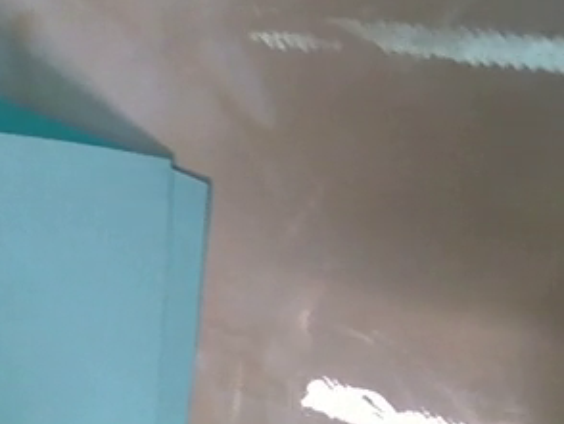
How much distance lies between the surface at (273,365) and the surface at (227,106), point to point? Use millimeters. 43mm
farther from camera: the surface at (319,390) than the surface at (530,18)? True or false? true
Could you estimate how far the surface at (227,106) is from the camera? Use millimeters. 116mm
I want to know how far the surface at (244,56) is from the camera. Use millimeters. 112mm
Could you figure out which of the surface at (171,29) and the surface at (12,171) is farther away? the surface at (12,171)
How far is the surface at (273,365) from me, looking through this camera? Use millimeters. 125mm
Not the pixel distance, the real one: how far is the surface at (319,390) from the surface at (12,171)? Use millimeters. 70mm
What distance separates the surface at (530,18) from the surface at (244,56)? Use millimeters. 42mm
